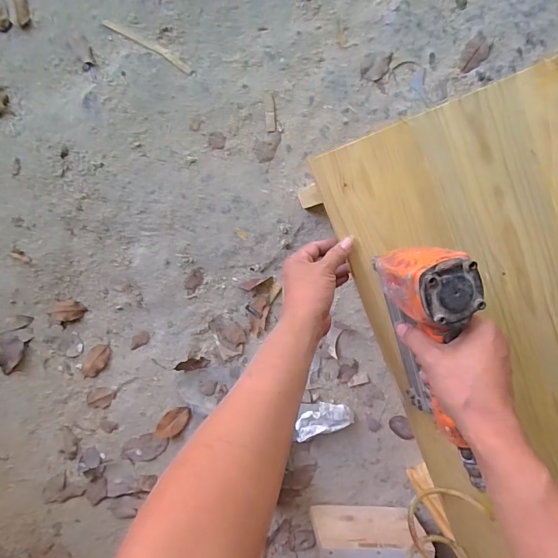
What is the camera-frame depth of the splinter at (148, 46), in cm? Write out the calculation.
Opposite edges: (105, 20), (193, 71)
Real size parallel to the image plane ≈ 20.8 cm
Size in pixels = √((193 - 105)² + (71 - 20)²) = 102 px
Focal length ≈ 400 px
Depth = focal length × real size / size in pixels = 400 × 20.8 / 102 = 81.6 cm
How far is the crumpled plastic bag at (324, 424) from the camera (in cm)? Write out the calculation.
Opposite edges: (293, 434), (354, 415)
Real size parallel to the image plane ≈ 14.8 cm
Size in pixels = √((354 - 293)² + (434 - 415)²) = 64 px
Depth = focal length × real size / size in pixels = 400 × 14.8 / 64 = 92.5 cm
